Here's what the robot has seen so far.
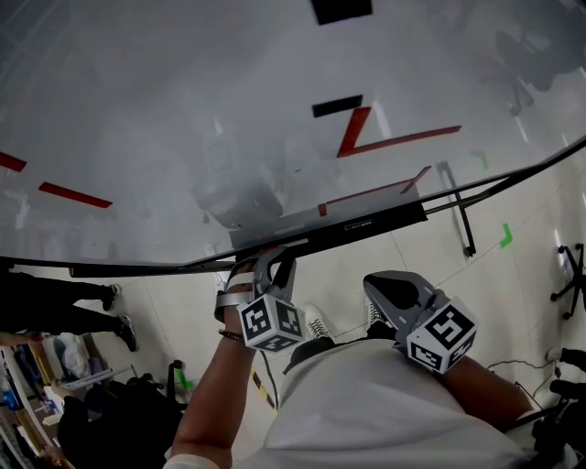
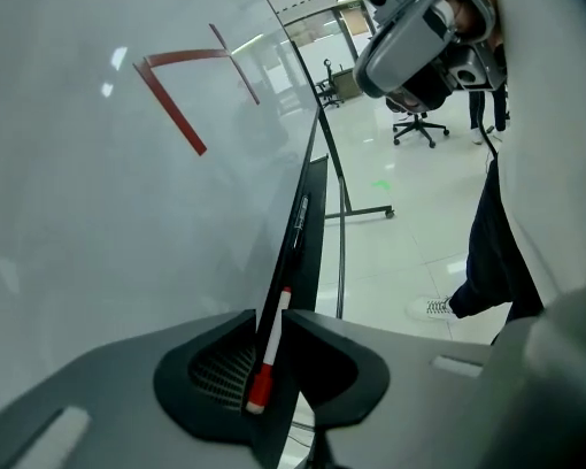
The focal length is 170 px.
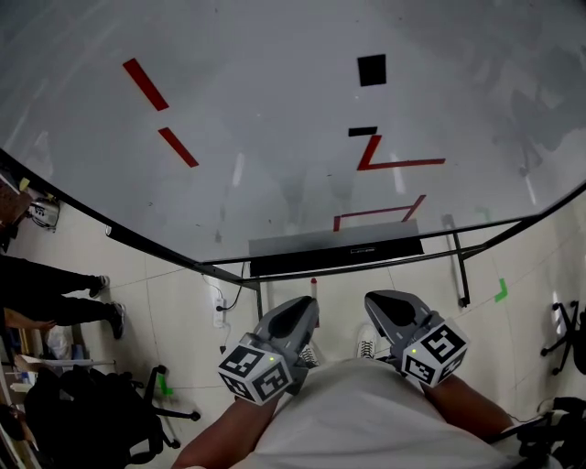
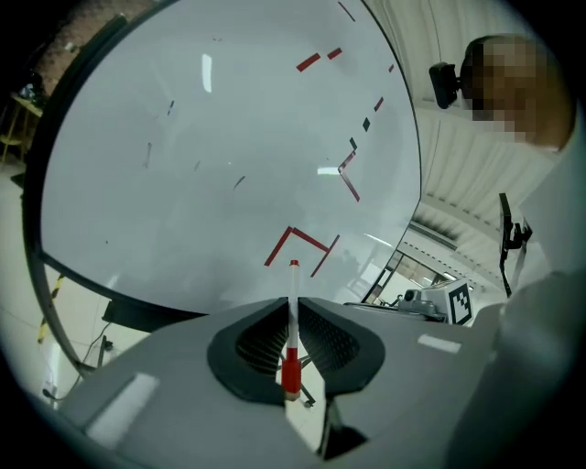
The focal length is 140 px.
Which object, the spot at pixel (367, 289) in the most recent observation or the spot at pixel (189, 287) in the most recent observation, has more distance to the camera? the spot at pixel (367, 289) in the most recent observation
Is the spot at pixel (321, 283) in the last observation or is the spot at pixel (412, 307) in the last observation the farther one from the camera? the spot at pixel (321, 283) in the last observation
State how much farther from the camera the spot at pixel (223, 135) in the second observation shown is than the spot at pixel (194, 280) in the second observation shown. 3.5 cm
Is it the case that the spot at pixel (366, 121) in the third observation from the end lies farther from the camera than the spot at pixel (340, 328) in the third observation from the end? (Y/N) Y
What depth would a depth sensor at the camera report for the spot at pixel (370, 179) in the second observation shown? 147.8 cm
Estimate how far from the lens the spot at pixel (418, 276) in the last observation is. 383.9 cm
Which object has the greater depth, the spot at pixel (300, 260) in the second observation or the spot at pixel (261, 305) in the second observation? the spot at pixel (300, 260) in the second observation
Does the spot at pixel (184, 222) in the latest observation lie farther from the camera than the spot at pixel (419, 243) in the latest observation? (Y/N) N
